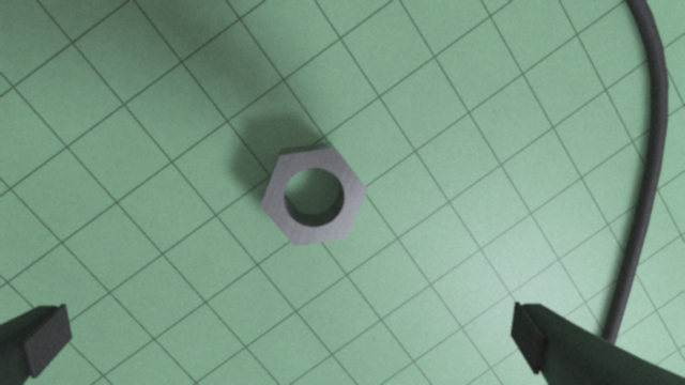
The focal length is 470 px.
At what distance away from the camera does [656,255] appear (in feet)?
0.657

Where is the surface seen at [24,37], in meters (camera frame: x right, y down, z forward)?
(-0.104, -0.050, 0.153)

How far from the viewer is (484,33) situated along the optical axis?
0.560 ft

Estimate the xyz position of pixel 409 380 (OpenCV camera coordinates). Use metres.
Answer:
(0.028, 0.080, 0.199)

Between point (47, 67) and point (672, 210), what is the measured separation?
245mm

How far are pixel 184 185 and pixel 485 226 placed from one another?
11.7 centimetres

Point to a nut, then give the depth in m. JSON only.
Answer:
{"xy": [321, 221], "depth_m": 0.166}

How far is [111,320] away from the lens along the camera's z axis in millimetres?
177

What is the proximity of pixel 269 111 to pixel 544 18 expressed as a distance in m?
0.106

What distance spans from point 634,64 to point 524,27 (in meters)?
0.047

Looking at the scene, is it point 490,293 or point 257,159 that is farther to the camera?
point 490,293

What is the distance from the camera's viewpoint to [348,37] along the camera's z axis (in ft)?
0.541

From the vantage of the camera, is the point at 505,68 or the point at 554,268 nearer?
the point at 505,68

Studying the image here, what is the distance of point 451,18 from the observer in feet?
0.551

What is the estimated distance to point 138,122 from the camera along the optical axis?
0.163 m

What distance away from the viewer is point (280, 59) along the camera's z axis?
0.537 feet

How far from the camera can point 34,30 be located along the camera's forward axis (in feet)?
0.500
